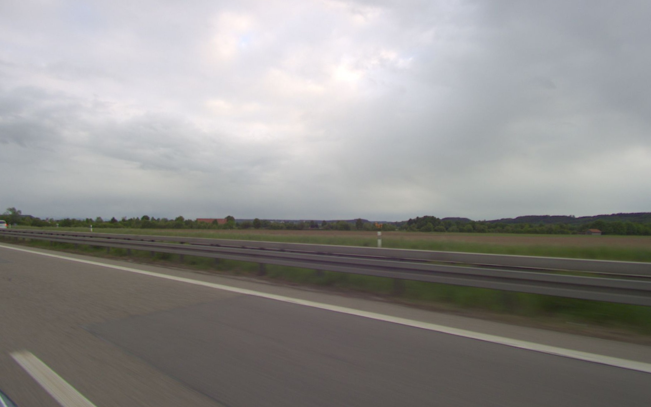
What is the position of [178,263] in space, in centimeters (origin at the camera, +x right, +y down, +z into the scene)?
(-496, 193, 1262)

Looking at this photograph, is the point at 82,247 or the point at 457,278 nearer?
the point at 457,278

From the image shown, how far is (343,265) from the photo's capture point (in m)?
7.88

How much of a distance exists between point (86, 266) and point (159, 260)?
2220 millimetres

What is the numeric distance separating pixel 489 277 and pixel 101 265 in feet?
38.3

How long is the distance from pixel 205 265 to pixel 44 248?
46.3ft

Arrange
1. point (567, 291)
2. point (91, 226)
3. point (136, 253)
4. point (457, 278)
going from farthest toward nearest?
point (91, 226)
point (136, 253)
point (457, 278)
point (567, 291)

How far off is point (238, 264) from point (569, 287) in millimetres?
8168

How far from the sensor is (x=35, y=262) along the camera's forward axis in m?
13.1

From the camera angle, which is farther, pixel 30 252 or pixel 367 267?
pixel 30 252

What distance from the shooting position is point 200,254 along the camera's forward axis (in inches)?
439

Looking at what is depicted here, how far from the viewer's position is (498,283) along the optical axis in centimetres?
605

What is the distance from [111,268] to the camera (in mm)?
11359

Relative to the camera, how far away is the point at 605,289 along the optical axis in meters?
5.27

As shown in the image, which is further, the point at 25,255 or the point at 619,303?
the point at 25,255

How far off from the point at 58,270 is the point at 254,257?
248 inches

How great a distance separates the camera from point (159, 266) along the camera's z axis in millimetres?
11898

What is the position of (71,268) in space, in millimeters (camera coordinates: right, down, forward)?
(-7924, 1939, 11538)

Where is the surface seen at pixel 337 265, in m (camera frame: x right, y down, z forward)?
(0.24, 1.26, 8.03)

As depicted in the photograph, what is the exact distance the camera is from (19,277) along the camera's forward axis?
9465 mm

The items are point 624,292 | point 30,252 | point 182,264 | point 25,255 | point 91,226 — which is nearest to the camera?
point 624,292

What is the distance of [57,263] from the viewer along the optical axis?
12.8 m

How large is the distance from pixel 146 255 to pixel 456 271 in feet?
39.5
